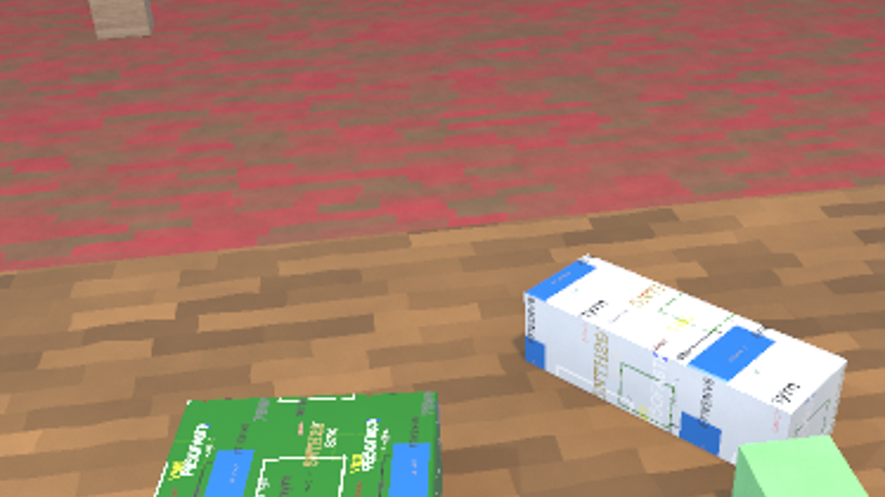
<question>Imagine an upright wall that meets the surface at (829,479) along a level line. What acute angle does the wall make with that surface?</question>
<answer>90 degrees</answer>
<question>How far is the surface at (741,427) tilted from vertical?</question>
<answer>0 degrees</answer>
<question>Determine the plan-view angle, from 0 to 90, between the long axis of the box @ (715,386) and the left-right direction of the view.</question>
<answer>45 degrees</answer>
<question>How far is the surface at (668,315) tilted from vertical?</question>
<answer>90 degrees</answer>
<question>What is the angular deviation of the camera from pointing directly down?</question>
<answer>61 degrees</answer>
